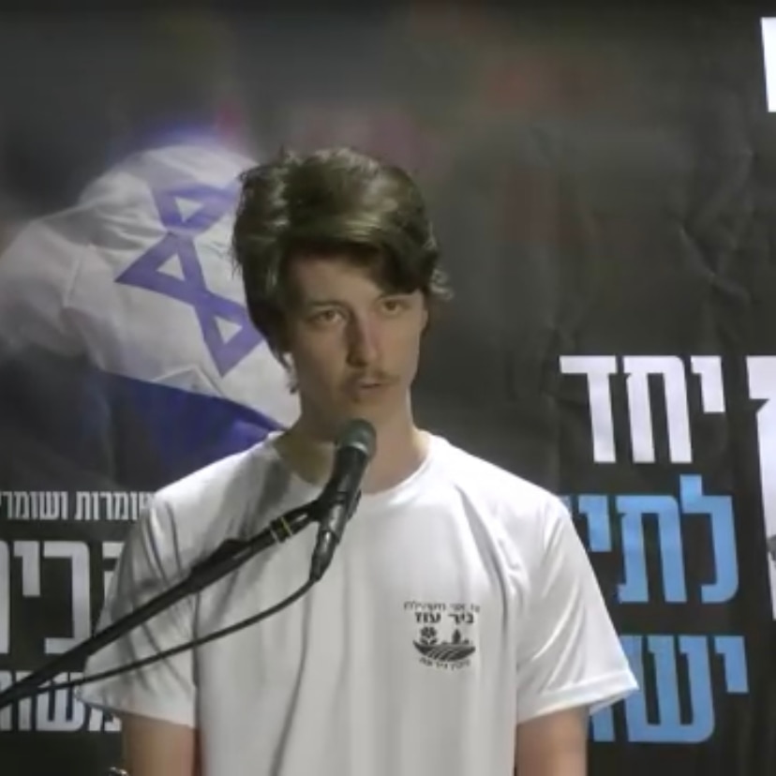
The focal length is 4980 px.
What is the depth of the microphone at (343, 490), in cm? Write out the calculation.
Edges: (364, 420), (312, 581)
True span parallel to the image plane ~ 17.8 cm
Apparent span = sqrt((364 - 312)**2 + (581 - 420)**2) = 169 px
Distance from the camera = focal length * true span / apparent span = 4980 * 17.8 / 169 = 524.5 cm
